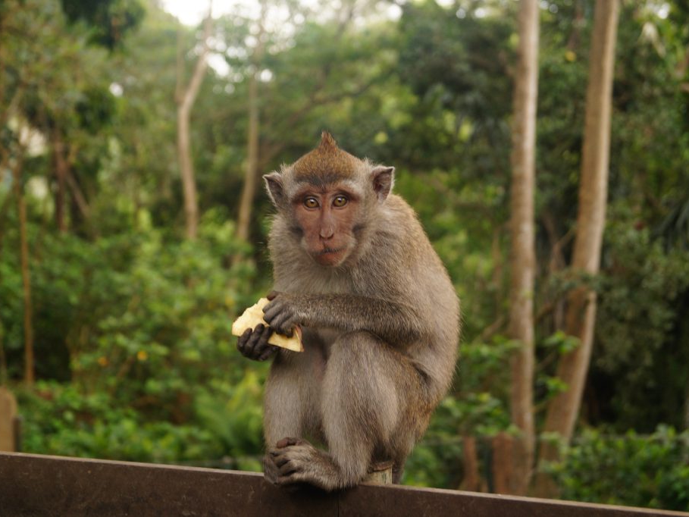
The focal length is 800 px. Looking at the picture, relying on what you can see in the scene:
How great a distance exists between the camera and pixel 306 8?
20692mm

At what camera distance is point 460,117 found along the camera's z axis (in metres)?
13.1

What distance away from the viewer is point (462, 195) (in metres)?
17.0

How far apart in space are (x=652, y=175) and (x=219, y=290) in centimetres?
725

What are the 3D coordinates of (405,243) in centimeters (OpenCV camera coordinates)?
(26, -6, 333)

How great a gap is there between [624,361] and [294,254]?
9093mm

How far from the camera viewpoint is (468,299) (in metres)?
17.0

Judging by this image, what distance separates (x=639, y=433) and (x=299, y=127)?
1200 cm

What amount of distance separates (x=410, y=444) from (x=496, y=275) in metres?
13.1

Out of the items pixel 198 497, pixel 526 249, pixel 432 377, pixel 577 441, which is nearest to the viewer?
pixel 198 497

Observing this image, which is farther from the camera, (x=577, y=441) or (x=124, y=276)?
(x=124, y=276)

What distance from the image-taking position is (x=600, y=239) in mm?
10199

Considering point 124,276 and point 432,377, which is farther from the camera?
point 124,276

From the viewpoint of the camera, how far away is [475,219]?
1618 centimetres

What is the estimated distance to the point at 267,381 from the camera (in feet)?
10.6

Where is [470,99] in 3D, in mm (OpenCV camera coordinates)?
(2022, -2552, 12832)

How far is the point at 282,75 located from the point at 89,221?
6.10 meters

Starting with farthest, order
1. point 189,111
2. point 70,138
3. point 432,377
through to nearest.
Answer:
point 189,111, point 70,138, point 432,377

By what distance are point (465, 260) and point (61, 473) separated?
58.8 feet

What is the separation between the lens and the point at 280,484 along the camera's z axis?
8.59 feet

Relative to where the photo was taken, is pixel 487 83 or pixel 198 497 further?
pixel 487 83

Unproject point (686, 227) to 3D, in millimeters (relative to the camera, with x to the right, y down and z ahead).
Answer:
(4501, -404, 10551)

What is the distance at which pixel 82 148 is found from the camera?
1473cm
